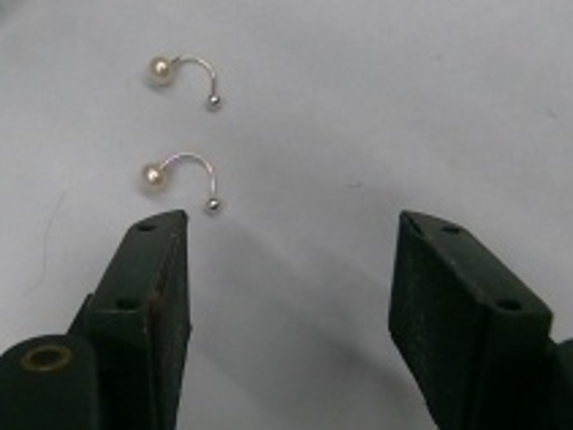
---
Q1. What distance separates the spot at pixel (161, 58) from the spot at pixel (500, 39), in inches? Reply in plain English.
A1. The distance is about 2.9 in.

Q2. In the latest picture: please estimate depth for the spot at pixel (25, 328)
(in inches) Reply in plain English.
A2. It's 4.4 in away.

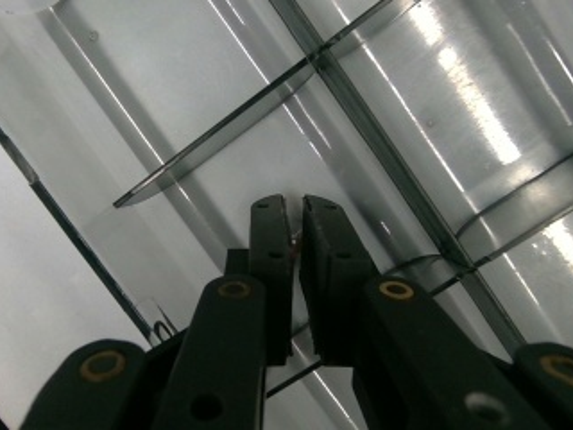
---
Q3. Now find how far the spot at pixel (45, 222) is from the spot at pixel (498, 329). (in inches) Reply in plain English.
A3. Close to 5.3 in.

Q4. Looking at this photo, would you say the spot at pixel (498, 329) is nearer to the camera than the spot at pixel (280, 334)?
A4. No

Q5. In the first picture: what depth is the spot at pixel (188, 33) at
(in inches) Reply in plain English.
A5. I'd estimate 5.0 in.

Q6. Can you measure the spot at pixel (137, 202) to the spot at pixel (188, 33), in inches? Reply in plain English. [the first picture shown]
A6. Best guess: 1.5 in.

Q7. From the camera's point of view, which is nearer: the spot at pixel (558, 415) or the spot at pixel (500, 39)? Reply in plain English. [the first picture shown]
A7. Going with the spot at pixel (558, 415).

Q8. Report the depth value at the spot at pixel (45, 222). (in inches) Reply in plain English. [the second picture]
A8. 4.4 in.

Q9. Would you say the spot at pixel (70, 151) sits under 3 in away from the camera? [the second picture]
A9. No

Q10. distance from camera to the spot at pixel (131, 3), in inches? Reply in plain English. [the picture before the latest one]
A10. Somewhere near 5.0 in.

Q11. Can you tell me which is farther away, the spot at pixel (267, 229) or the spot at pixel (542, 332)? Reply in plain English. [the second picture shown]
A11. I'd go with the spot at pixel (542, 332).

